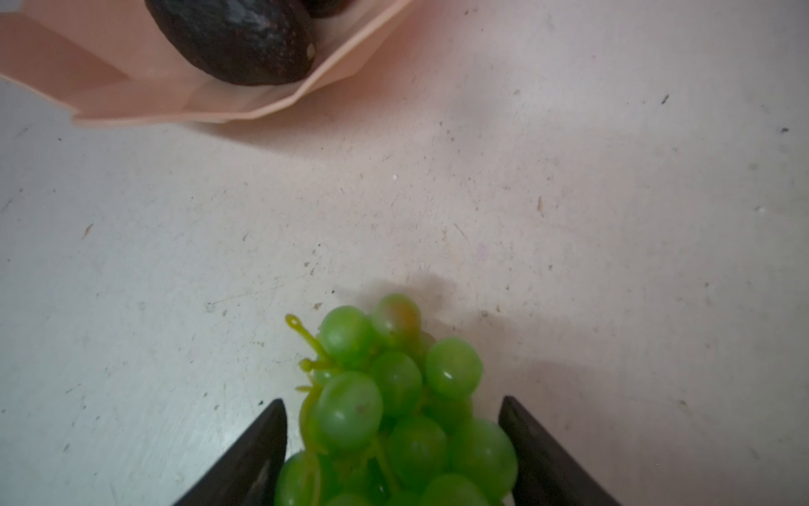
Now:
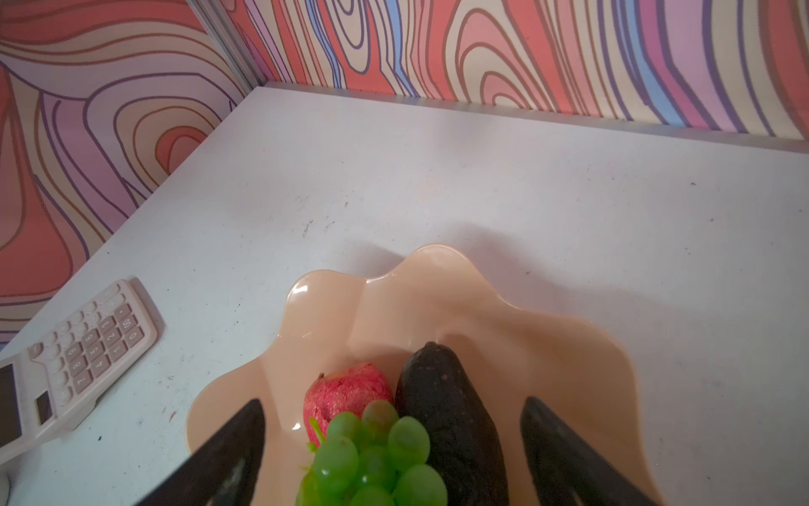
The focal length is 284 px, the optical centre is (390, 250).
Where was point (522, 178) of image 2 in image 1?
out of view
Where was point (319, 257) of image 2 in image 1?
out of view
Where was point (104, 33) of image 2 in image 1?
out of view
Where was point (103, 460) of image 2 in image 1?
out of view
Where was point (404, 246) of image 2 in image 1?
out of view
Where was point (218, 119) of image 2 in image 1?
out of view
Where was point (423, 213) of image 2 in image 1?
out of view
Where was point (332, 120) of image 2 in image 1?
out of view
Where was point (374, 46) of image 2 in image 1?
out of view
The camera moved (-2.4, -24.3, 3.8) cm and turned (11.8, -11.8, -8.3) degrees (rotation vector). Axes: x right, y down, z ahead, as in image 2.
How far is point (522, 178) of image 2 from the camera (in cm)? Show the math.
Match in image 1: out of view, so can't triangulate
Depth by eye: about 28.0 cm
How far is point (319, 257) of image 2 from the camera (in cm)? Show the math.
Match in image 1: out of view, so can't triangulate
Depth by eye: about 29.7 cm
